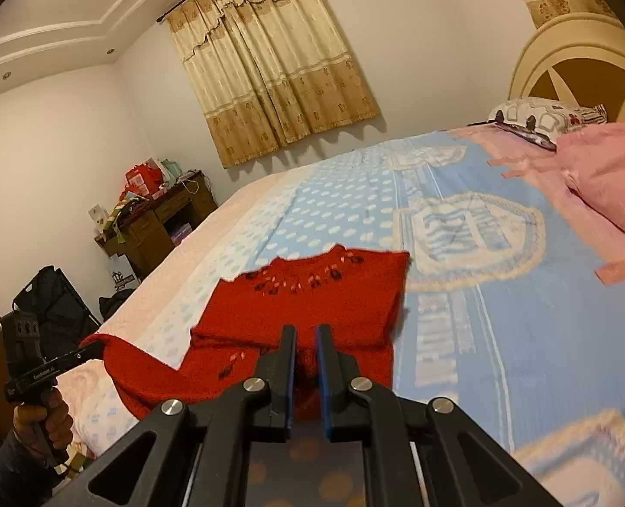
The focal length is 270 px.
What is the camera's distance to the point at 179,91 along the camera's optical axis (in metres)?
2.120

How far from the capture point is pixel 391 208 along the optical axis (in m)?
0.648

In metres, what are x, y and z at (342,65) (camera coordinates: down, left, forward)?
(-1.503, -0.250, 1.741)

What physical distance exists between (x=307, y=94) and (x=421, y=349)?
86.30 inches

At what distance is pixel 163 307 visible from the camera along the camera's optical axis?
651 millimetres

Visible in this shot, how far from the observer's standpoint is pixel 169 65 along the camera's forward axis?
6.423ft

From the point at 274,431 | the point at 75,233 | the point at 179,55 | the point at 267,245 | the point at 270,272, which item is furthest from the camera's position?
the point at 179,55

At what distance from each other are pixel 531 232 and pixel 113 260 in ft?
8.726

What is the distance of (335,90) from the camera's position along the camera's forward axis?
6.150 ft

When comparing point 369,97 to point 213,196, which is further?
point 213,196

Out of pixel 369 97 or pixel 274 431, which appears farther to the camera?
pixel 369 97

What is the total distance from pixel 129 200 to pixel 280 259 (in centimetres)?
190.3

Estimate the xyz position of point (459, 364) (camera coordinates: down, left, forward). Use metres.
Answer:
(0.118, -0.161, 0.242)

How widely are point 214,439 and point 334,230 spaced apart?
0.621m

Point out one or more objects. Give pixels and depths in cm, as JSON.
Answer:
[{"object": "cluttered wooden desk", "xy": [157, 225], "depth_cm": 195.1}]

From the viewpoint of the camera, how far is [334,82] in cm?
183.7

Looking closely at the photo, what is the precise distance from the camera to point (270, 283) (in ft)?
1.836

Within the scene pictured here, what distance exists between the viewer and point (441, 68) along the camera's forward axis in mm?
1581
